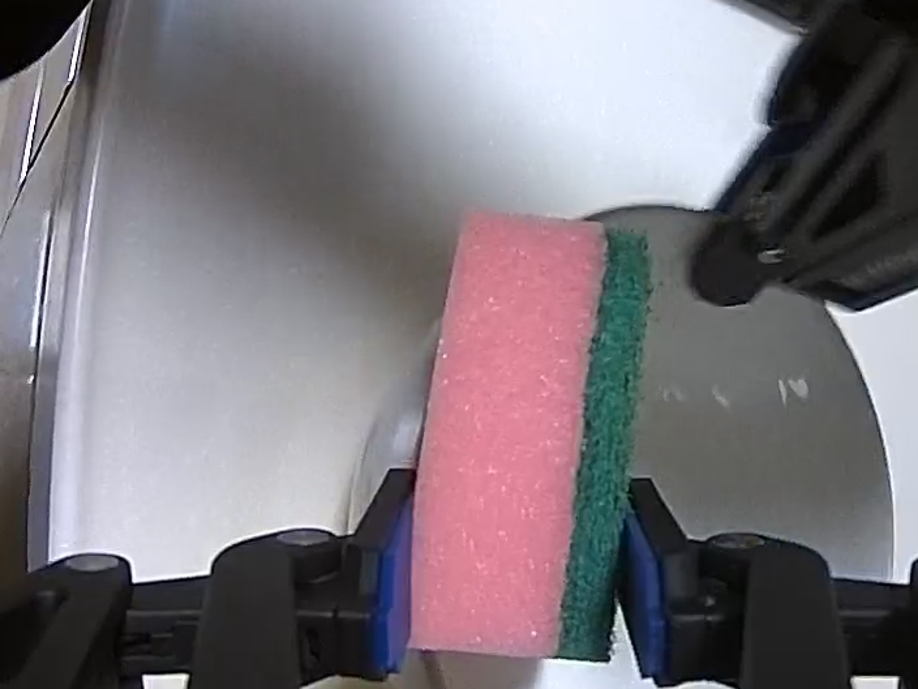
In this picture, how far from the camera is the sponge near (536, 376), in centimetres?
12.2cm or so.

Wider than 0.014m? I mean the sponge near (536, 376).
yes

